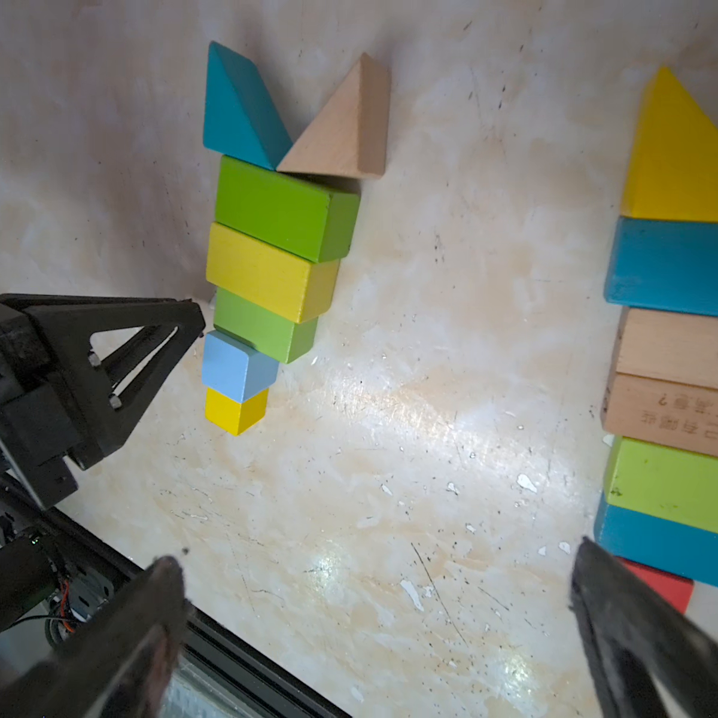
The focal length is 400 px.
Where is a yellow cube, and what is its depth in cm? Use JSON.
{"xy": [231, 414], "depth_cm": 22.8}
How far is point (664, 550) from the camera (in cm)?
17.0
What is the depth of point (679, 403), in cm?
15.4
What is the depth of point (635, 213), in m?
0.132
